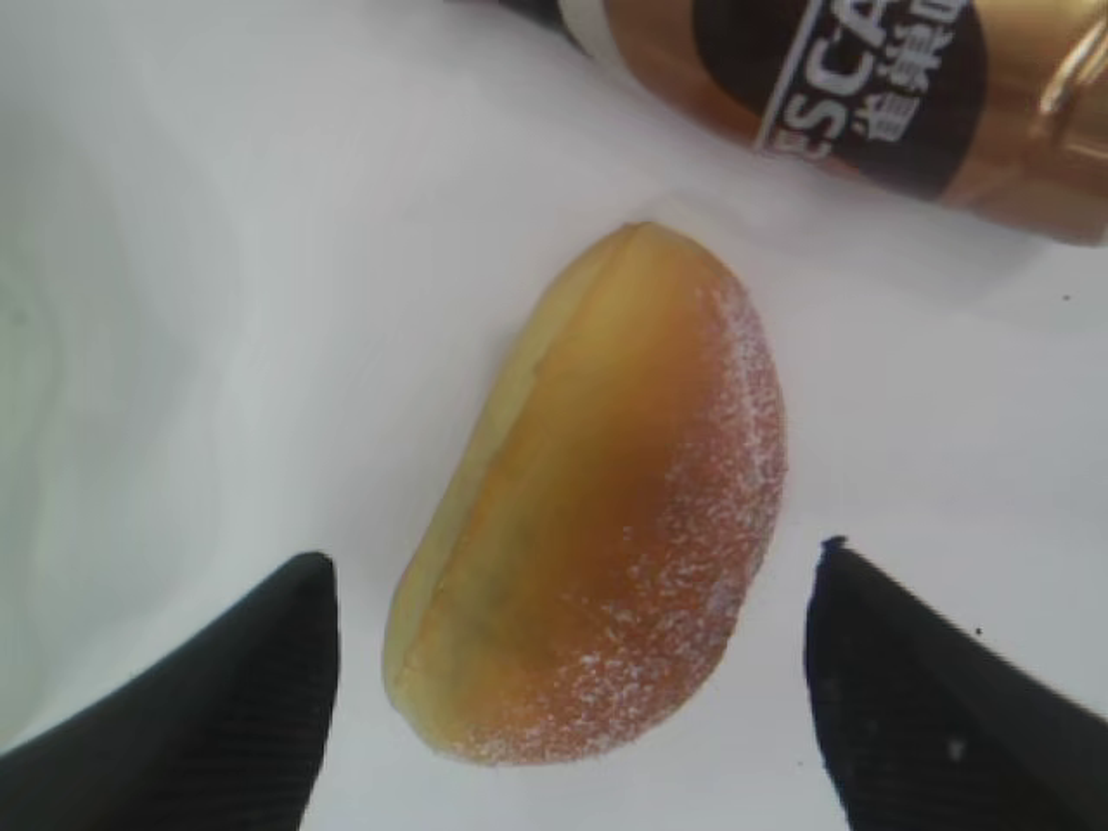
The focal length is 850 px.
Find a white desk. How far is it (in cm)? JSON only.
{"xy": [227, 260], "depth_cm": 20.5}
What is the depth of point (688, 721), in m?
0.211
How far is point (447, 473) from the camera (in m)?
0.207
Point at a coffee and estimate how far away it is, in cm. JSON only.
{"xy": [866, 89], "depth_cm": 13.0}
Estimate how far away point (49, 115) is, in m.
0.204
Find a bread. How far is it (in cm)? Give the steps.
Pixel: (598, 521)
Endpoints: (465, 448), (751, 580)
Apparent size = sqrt((751 - 465)^2 + (580 - 448)^2) = 315 px
Real size: about 5.7 cm
Depth = focal length * real size / apparent size = 850 * 5.7 / 315 = 15.4 cm
